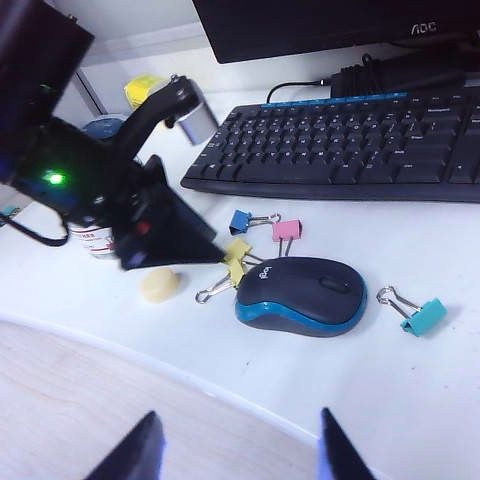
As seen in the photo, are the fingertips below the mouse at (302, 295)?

Yes

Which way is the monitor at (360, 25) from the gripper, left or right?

Right

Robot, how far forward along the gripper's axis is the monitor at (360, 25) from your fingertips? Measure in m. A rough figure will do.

About 0.44 meters

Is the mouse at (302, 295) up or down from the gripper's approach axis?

Down

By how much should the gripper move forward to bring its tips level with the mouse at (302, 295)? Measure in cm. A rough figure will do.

About 18 centimeters

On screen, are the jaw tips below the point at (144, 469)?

No

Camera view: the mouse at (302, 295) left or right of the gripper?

Right

